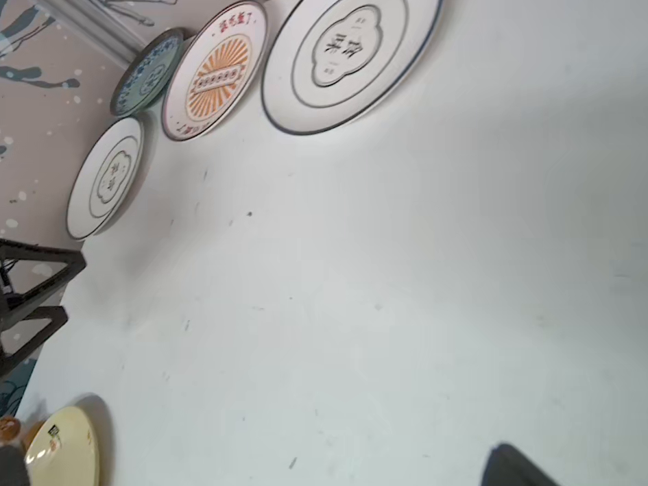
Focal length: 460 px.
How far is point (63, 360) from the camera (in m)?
0.543
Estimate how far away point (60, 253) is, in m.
0.374
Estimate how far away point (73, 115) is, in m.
0.701
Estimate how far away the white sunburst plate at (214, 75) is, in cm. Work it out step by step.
Physical span ≈ 17.9 cm
Opposite edges: (175, 140), (256, 2)
Span in pixels = √((256 - 175)² + (140 - 2)²) = 160 px
Distance from the camera = focal length × physical span / span in pixels = 460 × 17.9 / 160 = 51.5 cm
